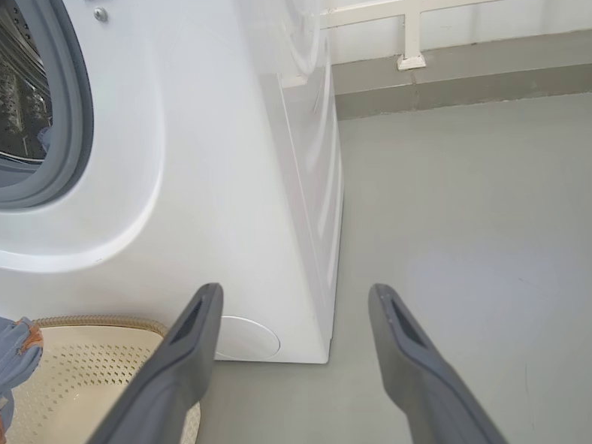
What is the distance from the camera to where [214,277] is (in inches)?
14.45

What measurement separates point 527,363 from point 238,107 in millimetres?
435

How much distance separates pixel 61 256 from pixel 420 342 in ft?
1.41

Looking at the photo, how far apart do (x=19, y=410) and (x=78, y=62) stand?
1.510ft

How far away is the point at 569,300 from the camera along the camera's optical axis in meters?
0.49

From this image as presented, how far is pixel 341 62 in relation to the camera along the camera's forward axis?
1087mm

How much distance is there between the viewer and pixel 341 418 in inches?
16.80

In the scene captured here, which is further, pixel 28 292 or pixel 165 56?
pixel 28 292

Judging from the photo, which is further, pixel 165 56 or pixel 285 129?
pixel 285 129

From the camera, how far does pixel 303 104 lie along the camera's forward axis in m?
0.35

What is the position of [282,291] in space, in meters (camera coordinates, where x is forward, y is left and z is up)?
(0.367, 0.015, -0.070)

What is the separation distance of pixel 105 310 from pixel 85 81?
0.952 ft

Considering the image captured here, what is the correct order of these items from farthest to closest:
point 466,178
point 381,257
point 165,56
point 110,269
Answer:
1. point 466,178
2. point 381,257
3. point 110,269
4. point 165,56

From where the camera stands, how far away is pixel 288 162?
0.946 feet

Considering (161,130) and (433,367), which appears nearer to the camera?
(433,367)

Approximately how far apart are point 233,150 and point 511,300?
43.8cm

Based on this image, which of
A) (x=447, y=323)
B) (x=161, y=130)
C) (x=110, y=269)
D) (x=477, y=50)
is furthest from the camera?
(x=477, y=50)

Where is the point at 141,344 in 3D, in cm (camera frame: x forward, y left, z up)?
(44.4, 19.0, -15.1)

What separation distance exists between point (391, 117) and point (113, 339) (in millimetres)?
808

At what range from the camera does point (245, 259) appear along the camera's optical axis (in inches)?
13.48

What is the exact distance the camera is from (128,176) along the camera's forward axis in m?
0.31

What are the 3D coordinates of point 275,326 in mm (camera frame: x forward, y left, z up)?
(412, 24, -117)

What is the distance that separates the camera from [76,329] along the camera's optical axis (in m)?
0.46
